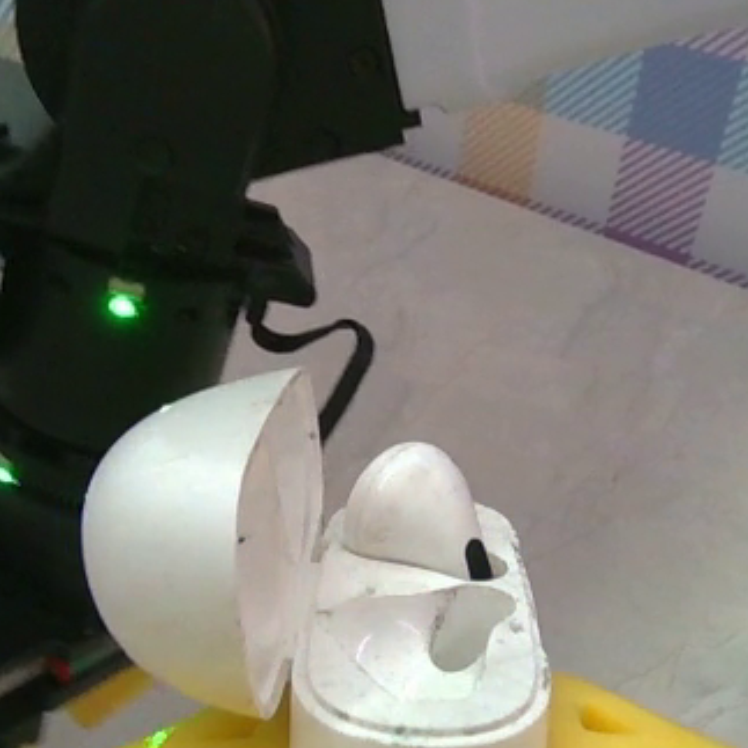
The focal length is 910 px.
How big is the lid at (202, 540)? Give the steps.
Actual span ≈ 2.5 cm
Opposite edges: (202, 392), (202, 700)
Apparent span = 700 − 392 = 308 px
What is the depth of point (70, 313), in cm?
19.6
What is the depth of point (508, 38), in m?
0.17
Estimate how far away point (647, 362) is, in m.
0.65
